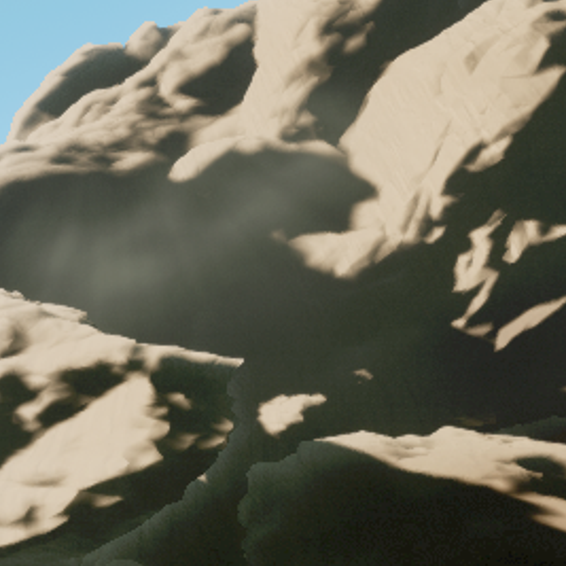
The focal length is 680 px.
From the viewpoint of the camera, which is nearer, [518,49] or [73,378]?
[73,378]

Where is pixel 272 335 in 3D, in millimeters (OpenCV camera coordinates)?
(-1495, 5466, 68971)

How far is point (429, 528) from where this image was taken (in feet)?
107

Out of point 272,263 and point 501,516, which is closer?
point 501,516

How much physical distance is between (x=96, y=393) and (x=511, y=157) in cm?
4728

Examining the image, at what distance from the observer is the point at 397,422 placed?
61835 mm

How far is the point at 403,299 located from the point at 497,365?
37.0 ft

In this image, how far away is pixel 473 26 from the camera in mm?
73607

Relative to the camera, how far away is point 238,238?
258 ft

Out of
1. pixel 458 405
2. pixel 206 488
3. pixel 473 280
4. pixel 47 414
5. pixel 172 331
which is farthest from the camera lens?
pixel 172 331

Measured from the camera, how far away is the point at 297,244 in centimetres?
7513

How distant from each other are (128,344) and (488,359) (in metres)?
40.7

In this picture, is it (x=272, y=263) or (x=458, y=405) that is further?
(x=272, y=263)

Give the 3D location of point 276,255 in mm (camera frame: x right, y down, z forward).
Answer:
(-1203, -2866, 75682)

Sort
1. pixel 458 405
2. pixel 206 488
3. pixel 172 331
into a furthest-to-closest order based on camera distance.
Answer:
1. pixel 172 331
2. pixel 458 405
3. pixel 206 488

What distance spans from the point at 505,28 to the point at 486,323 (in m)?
28.1

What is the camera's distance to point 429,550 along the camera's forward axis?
31.8 metres

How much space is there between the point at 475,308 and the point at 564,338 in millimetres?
7587

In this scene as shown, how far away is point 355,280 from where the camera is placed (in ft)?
232

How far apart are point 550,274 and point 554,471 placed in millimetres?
33045

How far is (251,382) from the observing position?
65.5 meters

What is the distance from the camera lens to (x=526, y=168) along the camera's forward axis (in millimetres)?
65935

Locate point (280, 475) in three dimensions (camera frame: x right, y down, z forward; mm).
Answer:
(-357, 11381, 40018)
